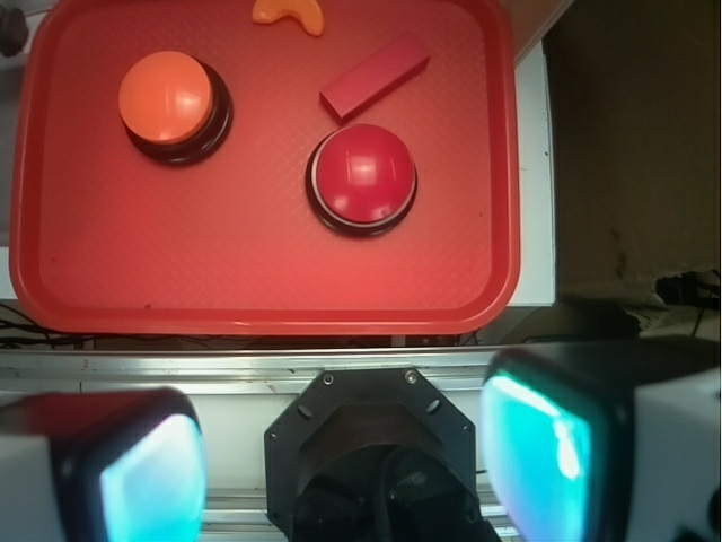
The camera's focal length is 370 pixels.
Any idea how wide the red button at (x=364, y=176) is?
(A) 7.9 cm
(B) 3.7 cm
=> A
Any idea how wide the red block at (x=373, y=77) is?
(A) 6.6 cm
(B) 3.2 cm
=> B
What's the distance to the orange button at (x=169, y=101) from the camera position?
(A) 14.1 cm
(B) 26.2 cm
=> B
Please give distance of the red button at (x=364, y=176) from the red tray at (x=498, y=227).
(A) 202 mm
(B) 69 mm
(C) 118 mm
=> C
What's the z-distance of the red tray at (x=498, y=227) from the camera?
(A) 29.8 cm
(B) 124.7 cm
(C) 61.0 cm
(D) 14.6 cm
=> A
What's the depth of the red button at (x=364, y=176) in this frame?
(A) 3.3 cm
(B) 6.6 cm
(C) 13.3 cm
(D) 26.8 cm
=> D
